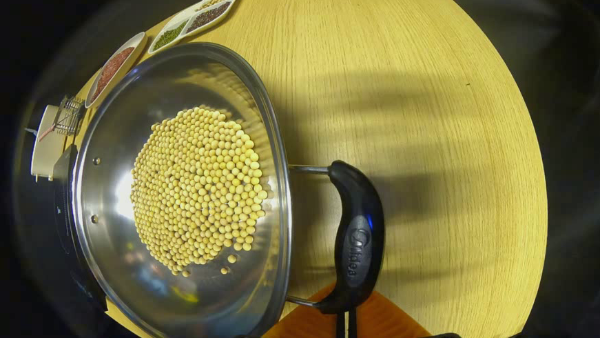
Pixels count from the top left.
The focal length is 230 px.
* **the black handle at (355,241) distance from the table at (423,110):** 14 cm
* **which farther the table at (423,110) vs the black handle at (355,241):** the table
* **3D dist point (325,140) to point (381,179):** 6 cm
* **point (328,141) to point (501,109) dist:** 18 cm
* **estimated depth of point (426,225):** 14 cm
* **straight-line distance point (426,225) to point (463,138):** 9 cm
